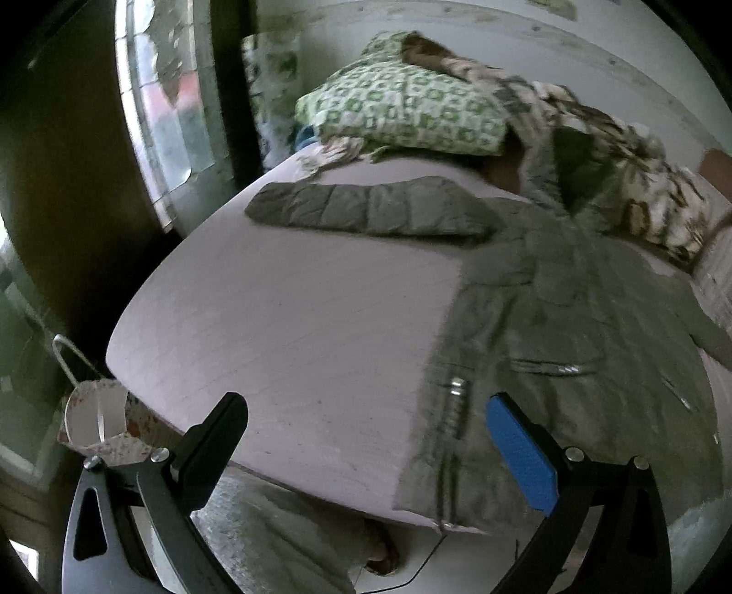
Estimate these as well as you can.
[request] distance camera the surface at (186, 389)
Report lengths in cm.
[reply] about 24.1 centimetres
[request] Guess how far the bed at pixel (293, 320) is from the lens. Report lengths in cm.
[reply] about 29.7 centimetres
